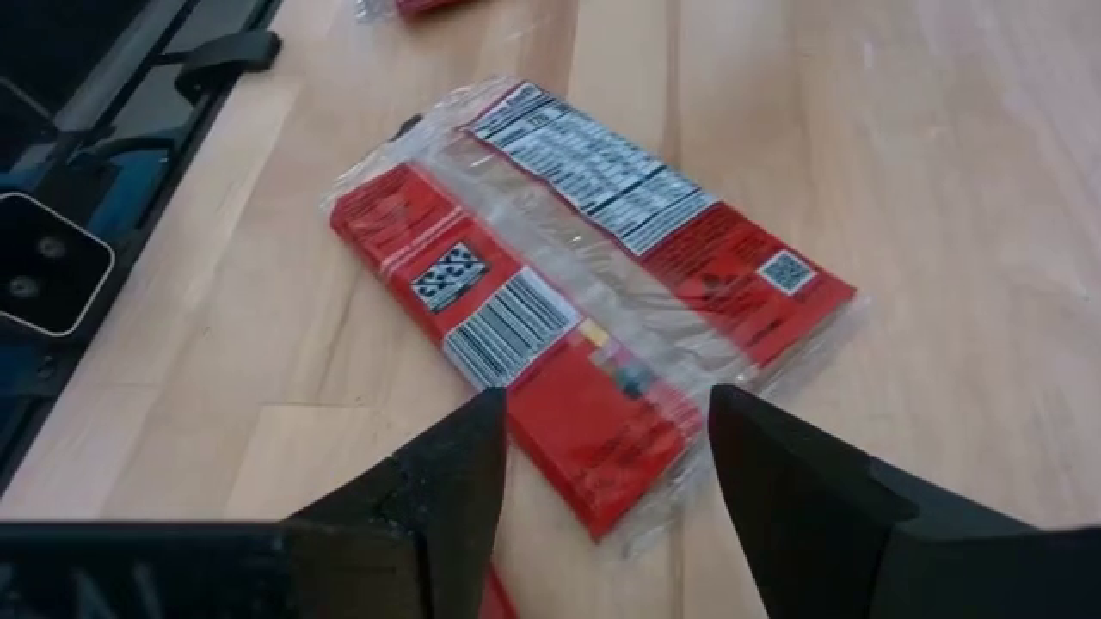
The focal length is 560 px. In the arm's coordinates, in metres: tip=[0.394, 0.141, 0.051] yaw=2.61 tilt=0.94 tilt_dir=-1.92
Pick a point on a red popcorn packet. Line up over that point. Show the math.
Red popcorn packet: pixel (606, 423)
Going straight down, the gripper lands at: (631, 463)
Offset right in the image: about -0.006 m
Offset up in the image: about 0.010 m
Image right, in the arm's axes = (cos(yaw), sin(yaw)) = (cos(2.61), sin(2.61)) = (-0.862, 0.507)
Image up, in the arm's axes = (-sin(yaw), cos(yaw)) = (-0.507, -0.862)
Move = offset right * image right + offset up * image up = -0.006 * (-0.862, 0.507) + 0.010 * (-0.507, -0.862) = (0.000, -0.012) m
New position = tip + move = (0.394, 0.141) + (0.000, -0.012) = (0.394, 0.129) m
Distance to move = sqrt(0.000^2 + (-0.012)^2) = 0.012 m
Lined up before moving (within 0.02 m)? 0.012 < 0.02, so yes
